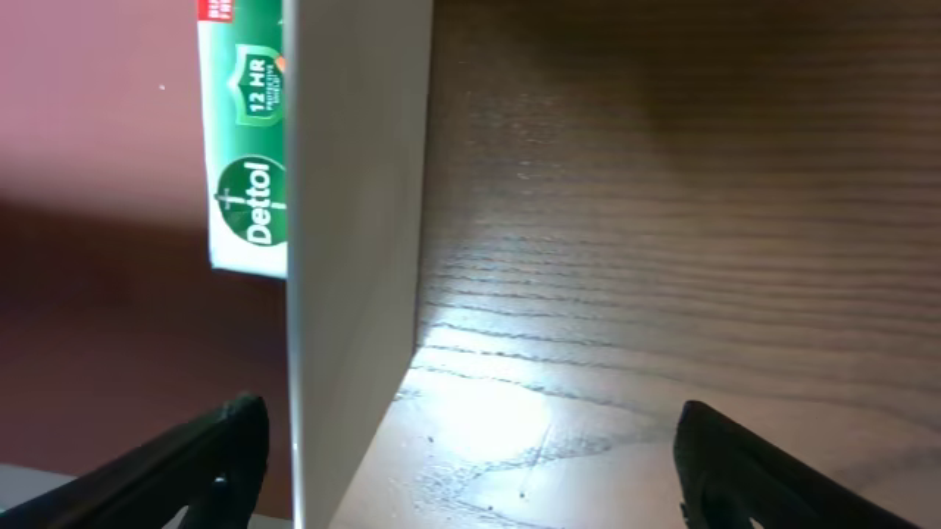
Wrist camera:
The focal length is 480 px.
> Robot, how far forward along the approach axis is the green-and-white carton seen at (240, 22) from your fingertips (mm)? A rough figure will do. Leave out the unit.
57
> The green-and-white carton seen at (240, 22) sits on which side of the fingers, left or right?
left
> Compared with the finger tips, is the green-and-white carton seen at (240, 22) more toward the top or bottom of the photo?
top
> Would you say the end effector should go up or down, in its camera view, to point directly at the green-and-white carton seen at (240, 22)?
up
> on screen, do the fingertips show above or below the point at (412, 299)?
below
